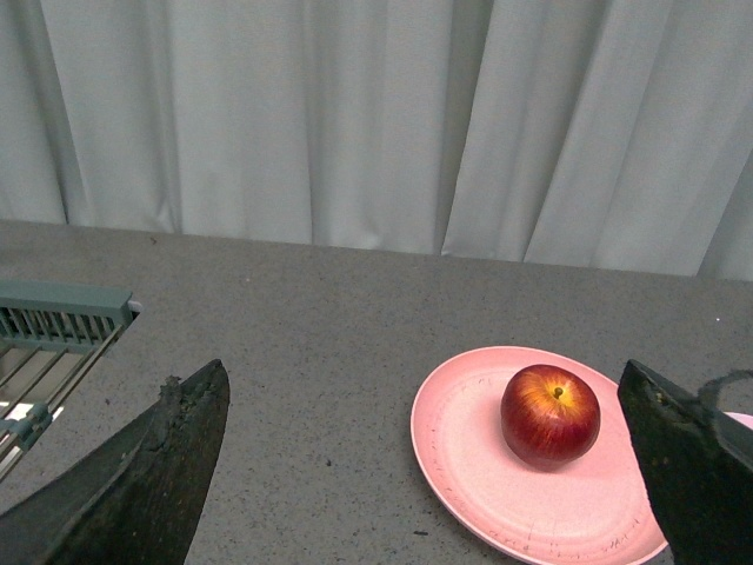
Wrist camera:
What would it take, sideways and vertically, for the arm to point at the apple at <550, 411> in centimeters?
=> 12.9 cm to the right and 20.4 cm down should do it.
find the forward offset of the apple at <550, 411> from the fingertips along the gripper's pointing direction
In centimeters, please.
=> I'd say 19.6 cm.
